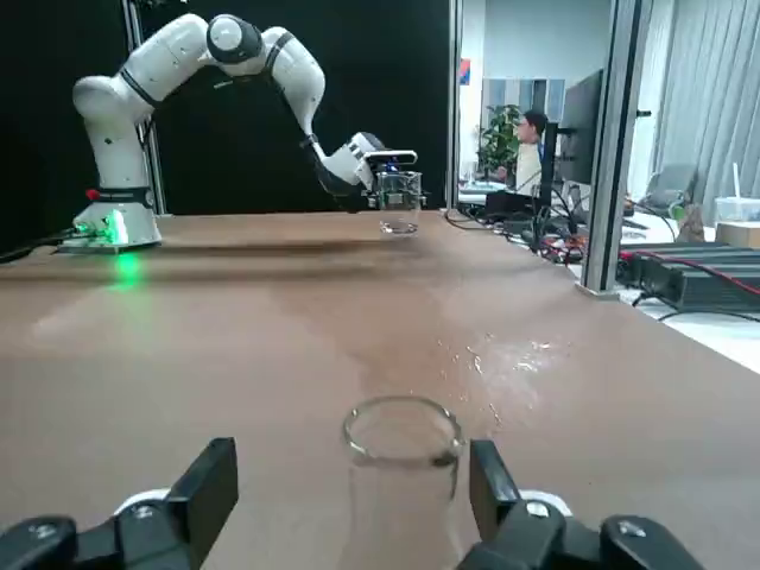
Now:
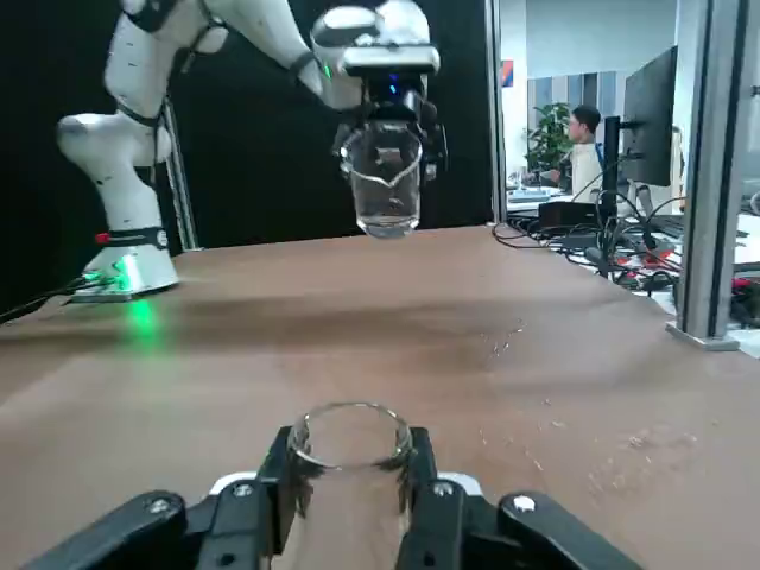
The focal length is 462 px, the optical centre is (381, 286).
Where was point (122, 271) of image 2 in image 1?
[111, 225]
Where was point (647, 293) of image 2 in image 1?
[565, 265]
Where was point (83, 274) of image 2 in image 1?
[75, 225]
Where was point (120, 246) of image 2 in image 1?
[109, 202]
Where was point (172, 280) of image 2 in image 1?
[156, 239]
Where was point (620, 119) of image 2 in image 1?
[558, 125]
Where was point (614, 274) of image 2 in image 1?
[542, 251]
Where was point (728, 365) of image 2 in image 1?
[611, 308]
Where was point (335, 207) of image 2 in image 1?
[302, 184]
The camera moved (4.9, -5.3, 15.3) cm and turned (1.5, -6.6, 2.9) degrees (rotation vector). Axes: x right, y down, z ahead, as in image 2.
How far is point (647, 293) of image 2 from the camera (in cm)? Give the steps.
Match in image 1: (565, 265)
Lens distortion: small
Corrected for the turn = (565, 265) rotated by (-1.5, 6.6, -2.9) degrees = (629, 265)
Shift in y = 265 - 293 = -28 px
Pixels from centre = 265 - 286 = -21 px
Depth = (focal length * move down - pixels from centre * move ahead) / shift = (462 * (-5.3) - (-21) * 15.3) / (-28) = (-2448.6 - (-321.3)) / (-28) = -2127.3 / (-28) = 76.0 cm
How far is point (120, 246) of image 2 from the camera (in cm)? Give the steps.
Match in image 1: (109, 202)
Lens distortion: small
Corrected for the turn = (109, 202) rotated by (-1.5, 6.6, -2.9) degrees = (174, 231)
Shift in x = 174 - 120 = 54 px
Pixels from centre = 174 - 381 = -207 px
Depth = (focal length * move right - pixels from centre * move ahead) / shift = (462 * 4.9 - (-207) * 15.3) / 54 = (2263.8 - (-3167.1)) / 54 = 5430.9 / 54 = 100.6 cm
